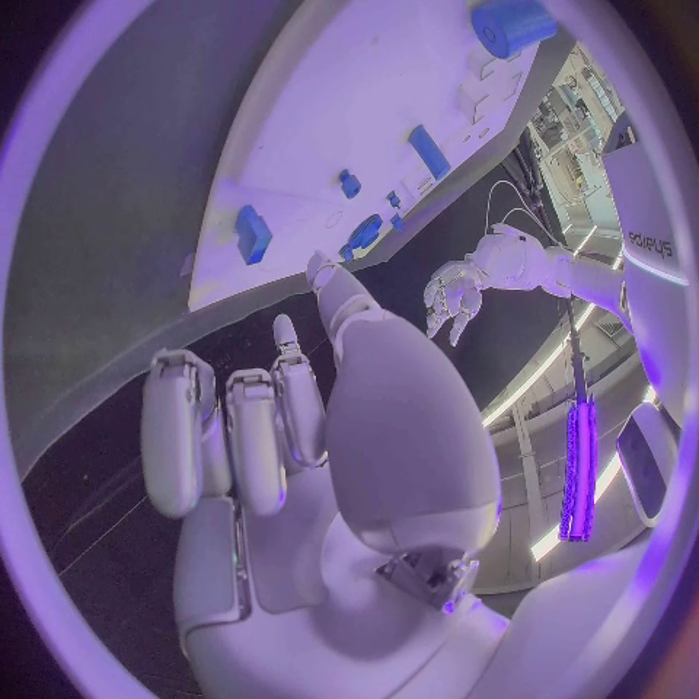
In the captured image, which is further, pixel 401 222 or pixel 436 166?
pixel 401 222

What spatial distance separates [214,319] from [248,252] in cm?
13.8

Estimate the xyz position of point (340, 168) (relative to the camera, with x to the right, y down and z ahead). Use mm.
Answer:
(-2, -97, 111)

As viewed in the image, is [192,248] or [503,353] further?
[503,353]

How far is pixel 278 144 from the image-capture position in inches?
2.71

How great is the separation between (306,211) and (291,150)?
0.078 metres

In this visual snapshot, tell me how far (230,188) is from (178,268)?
0.200ft

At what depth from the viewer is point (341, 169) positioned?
0.372ft

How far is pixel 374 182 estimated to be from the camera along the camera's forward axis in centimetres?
15.7

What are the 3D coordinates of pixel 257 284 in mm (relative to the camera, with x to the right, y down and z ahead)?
(-98, -59, 206)

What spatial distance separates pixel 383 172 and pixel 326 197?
6.2 centimetres

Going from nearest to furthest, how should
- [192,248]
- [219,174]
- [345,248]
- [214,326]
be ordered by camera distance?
[219,174], [192,248], [214,326], [345,248]

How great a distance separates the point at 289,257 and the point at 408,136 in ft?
0.501

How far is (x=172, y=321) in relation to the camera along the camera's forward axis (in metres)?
0.138

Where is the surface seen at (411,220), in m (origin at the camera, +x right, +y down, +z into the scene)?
(0.185, -0.280, 0.474)

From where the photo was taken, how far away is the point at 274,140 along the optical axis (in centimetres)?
6.6

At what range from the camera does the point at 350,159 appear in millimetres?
108

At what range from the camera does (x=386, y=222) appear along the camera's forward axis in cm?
34.0

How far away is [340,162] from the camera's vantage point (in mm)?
105

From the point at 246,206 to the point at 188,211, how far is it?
0.118 ft

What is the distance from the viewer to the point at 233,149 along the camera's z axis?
0.212 feet

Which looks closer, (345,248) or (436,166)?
(436,166)

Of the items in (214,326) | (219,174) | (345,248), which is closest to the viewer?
(219,174)
